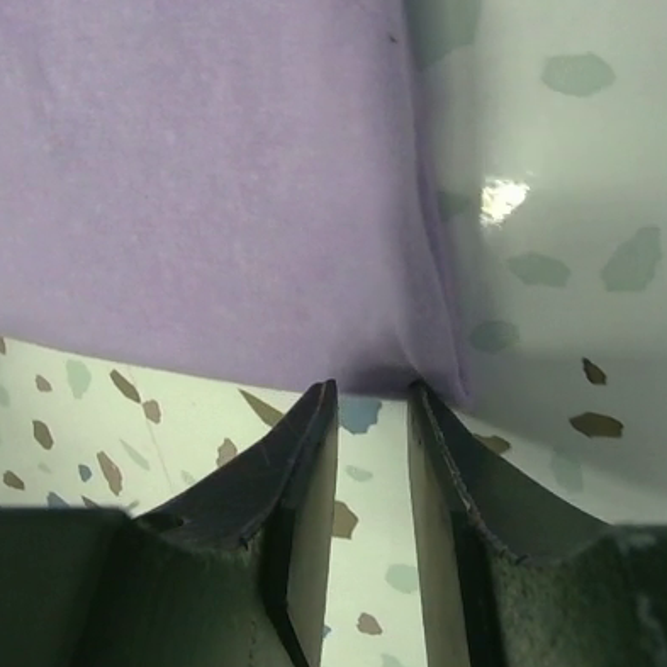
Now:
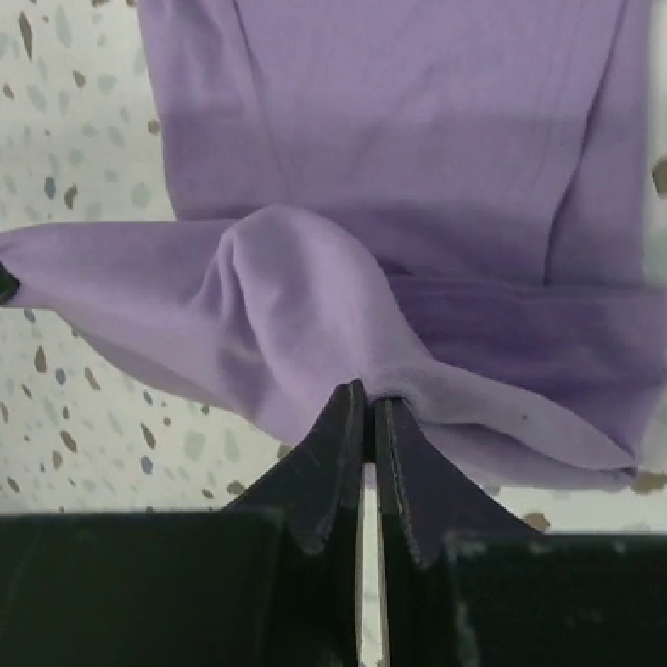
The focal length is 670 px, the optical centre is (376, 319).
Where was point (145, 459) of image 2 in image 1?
out of view
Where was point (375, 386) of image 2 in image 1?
moved
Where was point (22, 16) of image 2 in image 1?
out of view
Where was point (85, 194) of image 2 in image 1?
out of view
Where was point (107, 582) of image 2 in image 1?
on the gripper
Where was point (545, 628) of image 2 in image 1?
on the gripper
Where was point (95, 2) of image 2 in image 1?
out of view
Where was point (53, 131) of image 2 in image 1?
out of view
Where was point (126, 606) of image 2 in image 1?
on the gripper
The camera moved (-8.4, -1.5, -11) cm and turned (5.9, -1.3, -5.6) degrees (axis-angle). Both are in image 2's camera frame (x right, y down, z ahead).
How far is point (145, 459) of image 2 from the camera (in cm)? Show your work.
In image 1: out of view, so can't triangulate
Estimated depth ≈ 46.0 cm
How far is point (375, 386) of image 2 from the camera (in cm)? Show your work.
In image 1: it moved, so can't triangulate
Estimated depth ≈ 14.1 cm
